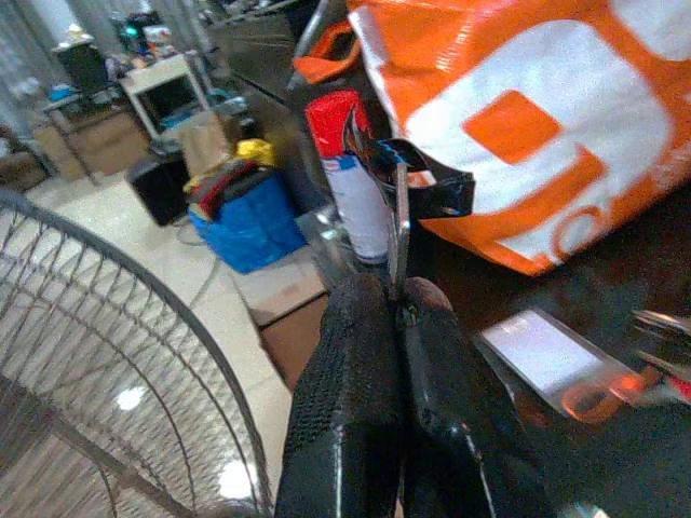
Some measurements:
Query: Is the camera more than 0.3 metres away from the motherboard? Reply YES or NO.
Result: The camera can't see the motherboard from here.
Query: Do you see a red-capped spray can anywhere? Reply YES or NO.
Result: YES
